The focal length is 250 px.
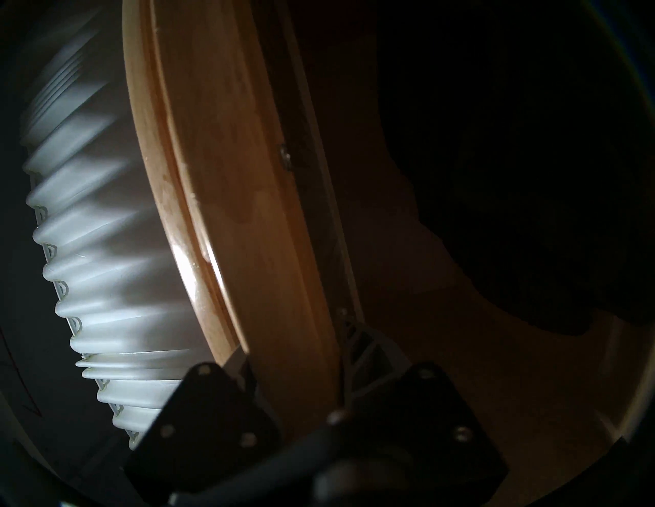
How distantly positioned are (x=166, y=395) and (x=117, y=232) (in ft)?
2.793

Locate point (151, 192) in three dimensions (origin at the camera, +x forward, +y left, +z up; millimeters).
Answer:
(969, 718, 248)

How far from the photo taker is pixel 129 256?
3.428 ft

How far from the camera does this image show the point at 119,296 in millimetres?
1080

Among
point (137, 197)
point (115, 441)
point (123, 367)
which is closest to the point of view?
point (137, 197)

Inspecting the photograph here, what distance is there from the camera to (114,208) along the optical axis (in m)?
1.012

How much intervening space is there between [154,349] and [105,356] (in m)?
0.417

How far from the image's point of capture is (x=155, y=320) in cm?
107.8

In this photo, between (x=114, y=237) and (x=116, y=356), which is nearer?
(x=114, y=237)

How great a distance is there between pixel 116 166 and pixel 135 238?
33.9cm

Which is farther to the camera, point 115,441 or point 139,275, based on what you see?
point 115,441

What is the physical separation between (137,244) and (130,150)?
0.408 meters

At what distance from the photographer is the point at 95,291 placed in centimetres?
109.9

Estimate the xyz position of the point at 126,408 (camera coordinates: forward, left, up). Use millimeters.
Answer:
(1272, 1219, -976)

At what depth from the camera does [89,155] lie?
94.6cm

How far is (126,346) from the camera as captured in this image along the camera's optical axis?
112.4cm

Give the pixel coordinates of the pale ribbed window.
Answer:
[106,248]

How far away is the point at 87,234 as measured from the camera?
1095mm
